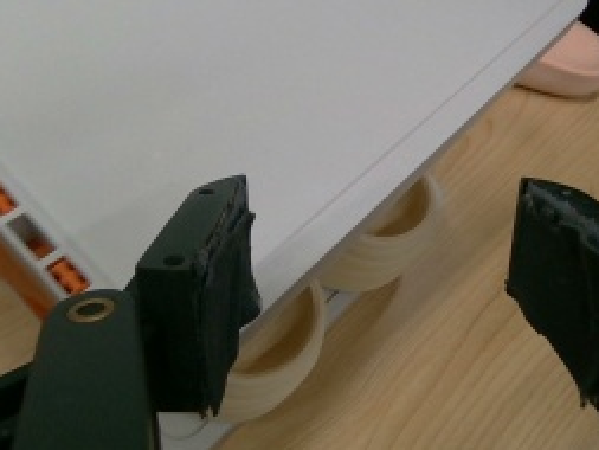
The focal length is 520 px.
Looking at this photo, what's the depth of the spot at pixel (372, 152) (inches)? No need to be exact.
6
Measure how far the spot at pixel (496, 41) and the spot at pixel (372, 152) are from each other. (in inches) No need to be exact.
3
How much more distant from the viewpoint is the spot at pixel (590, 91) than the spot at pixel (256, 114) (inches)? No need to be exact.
12
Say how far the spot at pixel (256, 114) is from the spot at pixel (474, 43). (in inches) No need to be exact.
4
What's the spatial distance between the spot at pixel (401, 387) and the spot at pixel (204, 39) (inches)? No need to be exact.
8
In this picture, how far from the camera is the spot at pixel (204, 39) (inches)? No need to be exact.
6
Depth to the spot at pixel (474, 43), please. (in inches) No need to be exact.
7
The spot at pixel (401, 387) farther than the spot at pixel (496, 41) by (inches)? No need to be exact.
4
